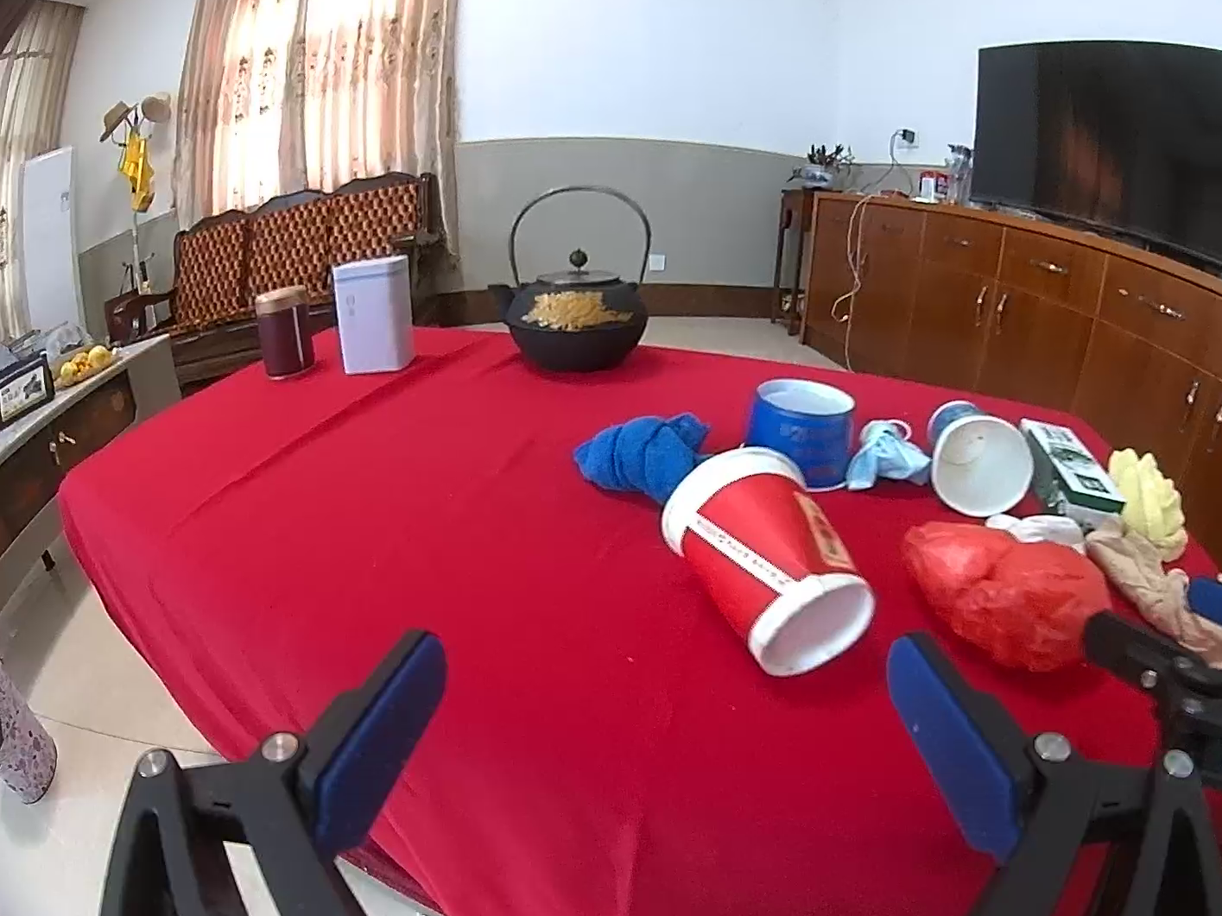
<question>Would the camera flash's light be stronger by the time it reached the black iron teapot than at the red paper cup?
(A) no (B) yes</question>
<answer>(A) no</answer>
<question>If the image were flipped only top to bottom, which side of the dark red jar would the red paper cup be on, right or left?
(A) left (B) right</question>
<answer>(B) right</answer>
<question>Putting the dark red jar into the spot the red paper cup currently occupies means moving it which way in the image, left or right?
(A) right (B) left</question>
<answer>(A) right</answer>
